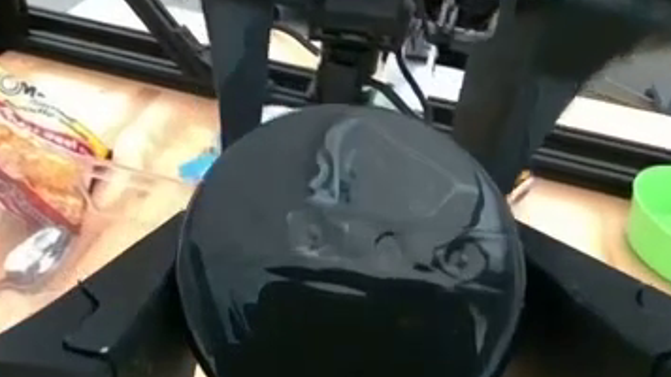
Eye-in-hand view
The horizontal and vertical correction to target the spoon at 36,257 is 170 mm left and 164 mm down.
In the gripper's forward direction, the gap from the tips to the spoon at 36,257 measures 251 mm.
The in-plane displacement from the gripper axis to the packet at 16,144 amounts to 185 mm left and 95 mm down.
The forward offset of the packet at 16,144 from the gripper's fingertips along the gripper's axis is 281 mm.
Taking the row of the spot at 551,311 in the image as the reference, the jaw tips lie above it.
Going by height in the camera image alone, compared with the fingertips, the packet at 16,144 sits higher.
